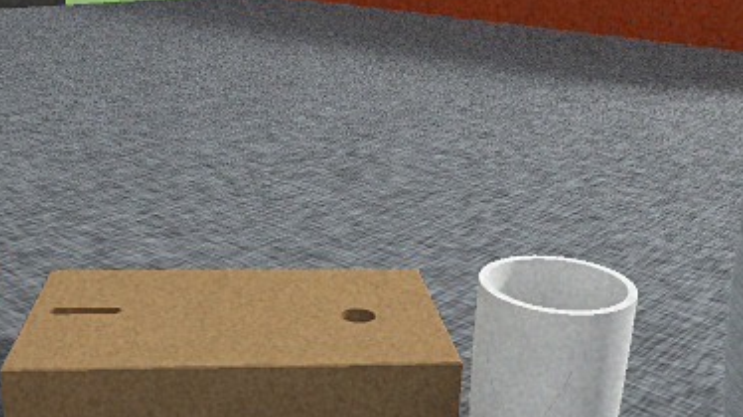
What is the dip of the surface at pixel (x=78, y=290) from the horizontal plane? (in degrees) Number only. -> 0
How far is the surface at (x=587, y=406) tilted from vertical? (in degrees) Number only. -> 1
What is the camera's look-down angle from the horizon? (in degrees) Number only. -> 18
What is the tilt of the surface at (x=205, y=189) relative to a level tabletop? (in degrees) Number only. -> 0
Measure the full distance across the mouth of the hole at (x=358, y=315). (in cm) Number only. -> 1.0
